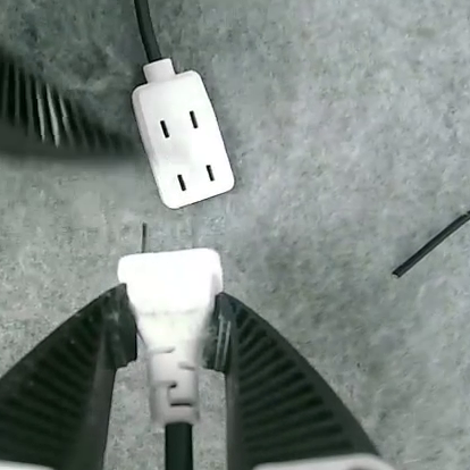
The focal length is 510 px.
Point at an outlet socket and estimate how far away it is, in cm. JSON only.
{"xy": [184, 142], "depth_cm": 19.7}
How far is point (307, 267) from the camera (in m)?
0.236
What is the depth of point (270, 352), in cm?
10.3
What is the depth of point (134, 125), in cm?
21.1
